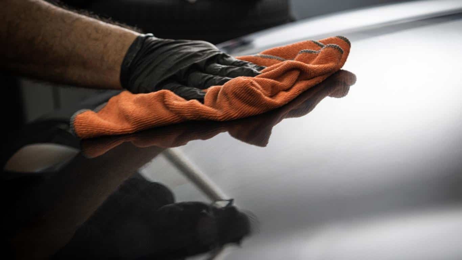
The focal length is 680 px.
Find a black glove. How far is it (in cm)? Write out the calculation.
Pixel: (180, 67)
Edge pixels: (123, 65), (261, 68)
Span in the image = sqrt((261 - 123)**2 + (68 - 65)**2) = 138 px
Real span ~ 18.9 cm
Distance = focal length * real span / span in the image = 680 * 18.9 / 138 = 93.1 cm
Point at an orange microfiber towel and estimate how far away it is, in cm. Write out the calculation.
Pixel: (223, 98)
Edge pixels: (75, 133), (348, 54)
Span in the image = sqrt((348 - 75)**2 + (133 - 54)**2) = 284 px
Real span ~ 34.6 cm
Distance = focal length * real span / span in the image = 680 * 34.6 / 284 = 82.8 cm
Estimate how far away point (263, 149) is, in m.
0.719
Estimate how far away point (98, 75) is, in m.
0.989
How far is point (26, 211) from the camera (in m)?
0.666
